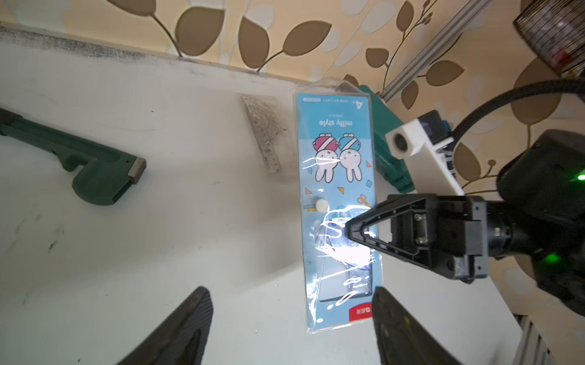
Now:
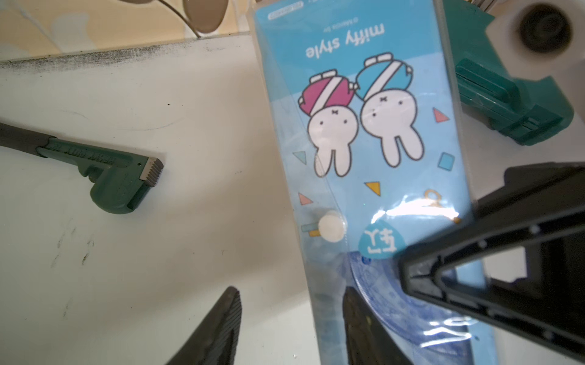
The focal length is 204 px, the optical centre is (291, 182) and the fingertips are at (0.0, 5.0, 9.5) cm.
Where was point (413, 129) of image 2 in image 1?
[359, 167]
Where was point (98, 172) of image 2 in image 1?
[80, 163]
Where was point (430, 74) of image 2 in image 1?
[366, 147]
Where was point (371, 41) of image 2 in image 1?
[346, 127]
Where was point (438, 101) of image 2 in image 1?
[368, 159]
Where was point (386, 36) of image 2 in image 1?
[352, 126]
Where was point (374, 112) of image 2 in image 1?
[345, 157]
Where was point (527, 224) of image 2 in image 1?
[392, 209]
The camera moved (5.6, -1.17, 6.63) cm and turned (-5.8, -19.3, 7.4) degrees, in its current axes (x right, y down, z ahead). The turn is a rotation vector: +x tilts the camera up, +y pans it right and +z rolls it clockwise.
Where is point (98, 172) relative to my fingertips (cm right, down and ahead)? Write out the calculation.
Same point in image 1: (80, 163)
Lens distortion: small
Without the rotation = (80, 163) rotated by (5.8, 19.3, -7.4) degrees = (186, 166)
Disparity in x = 186 - 98 = 88 px
Pixels from centre = 186 - 291 = -105 px
Depth = (focal length · move right - pixels from centre · move ahead) / disparity = (204 · 5.6 - (-105) · 6.63) / 88 = (1142.4 - (-696.15)) / 88 = 1838.55 / 88 = 20.9 cm
Right of the camera ≈ -19.9 cm
Down from the camera ≈ -0.9 cm
From the fingertips = (right, down, depth) - fingertips = (-19.9, -0.9, 20.9) - (0.0, 5.0, 9.5) = (-19.9, -5.9, 11.4) cm
Between the fingers? no
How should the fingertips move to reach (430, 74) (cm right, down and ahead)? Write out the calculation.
Same point in image 1: (366, 147)
Lens distortion: small, but non-square pixels can throw off triangulation
Depth ≈ 9.5 cm
Right of the camera ≈ 6.4 cm
Down from the camera ≈ -4.7 cm
From the fingertips = (right, down, depth) - fingertips = (6.4, -4.7, 9.5) - (0.0, 5.0, 9.5) = (6.4, -9.7, 0.0) cm
Between the fingers? no
